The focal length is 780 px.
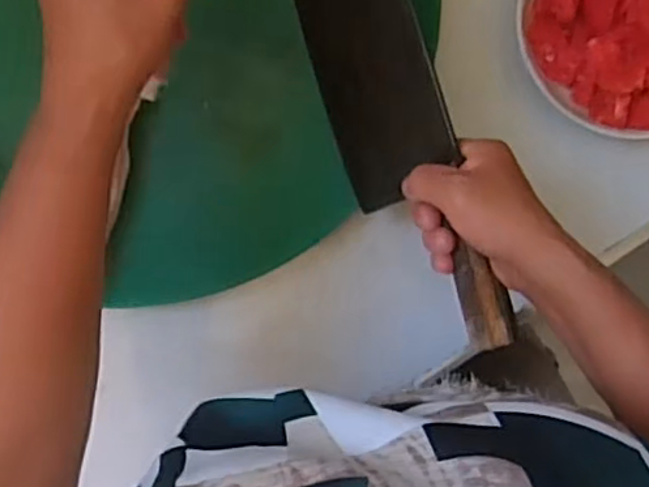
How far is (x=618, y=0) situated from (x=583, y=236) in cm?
18.4

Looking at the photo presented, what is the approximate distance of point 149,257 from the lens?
570 millimetres

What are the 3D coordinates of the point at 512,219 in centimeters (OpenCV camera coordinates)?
(10.8, -1.4, 44.2)

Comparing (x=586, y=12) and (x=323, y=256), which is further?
(x=323, y=256)

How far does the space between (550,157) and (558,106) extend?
0.042m

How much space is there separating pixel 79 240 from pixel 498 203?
0.733 ft

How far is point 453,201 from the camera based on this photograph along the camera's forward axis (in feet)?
1.490

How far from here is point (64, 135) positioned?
38.5cm

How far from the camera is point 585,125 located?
1.952 feet

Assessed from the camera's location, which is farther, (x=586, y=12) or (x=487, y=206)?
(x=586, y=12)

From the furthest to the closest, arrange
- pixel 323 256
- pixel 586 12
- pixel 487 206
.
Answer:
pixel 323 256, pixel 586 12, pixel 487 206

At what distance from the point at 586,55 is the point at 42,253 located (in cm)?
39.7

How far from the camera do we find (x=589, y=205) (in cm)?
60.6

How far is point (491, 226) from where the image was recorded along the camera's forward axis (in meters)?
0.448

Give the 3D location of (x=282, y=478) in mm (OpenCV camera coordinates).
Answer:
(-15, 90, 307)

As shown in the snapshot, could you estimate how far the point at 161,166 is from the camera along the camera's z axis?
0.567 meters

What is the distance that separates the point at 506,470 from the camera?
0.272 m

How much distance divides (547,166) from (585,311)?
216mm

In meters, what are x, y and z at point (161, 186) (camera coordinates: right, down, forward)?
(-0.113, -0.041, 0.569)

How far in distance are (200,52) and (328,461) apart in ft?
1.126

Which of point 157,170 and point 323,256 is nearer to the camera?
point 157,170

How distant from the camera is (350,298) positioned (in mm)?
625

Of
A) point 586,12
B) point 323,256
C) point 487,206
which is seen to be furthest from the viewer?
point 323,256
